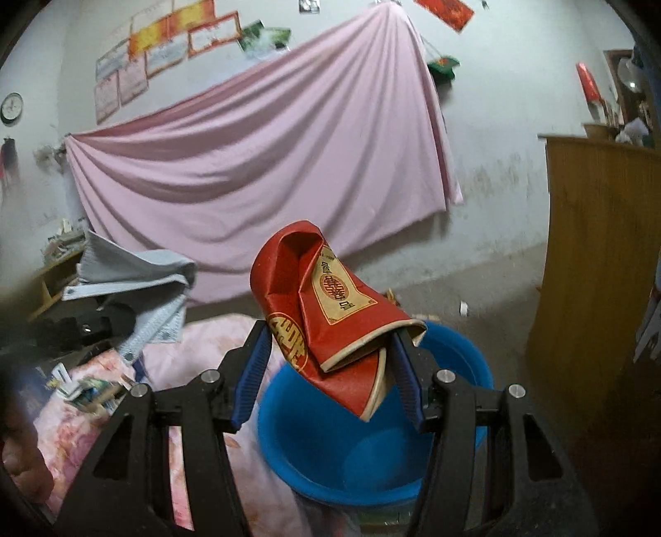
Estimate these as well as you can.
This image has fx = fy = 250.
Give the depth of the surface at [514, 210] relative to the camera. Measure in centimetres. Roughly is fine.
It's 119 cm away.
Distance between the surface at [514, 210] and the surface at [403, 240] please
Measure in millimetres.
Around 775 mm.
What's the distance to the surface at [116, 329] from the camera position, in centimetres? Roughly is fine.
Maybe 11 cm.
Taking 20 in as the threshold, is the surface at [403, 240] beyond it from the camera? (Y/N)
Y
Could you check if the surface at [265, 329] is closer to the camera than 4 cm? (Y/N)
N
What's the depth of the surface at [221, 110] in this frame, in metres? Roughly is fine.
It's about 0.87 m away.
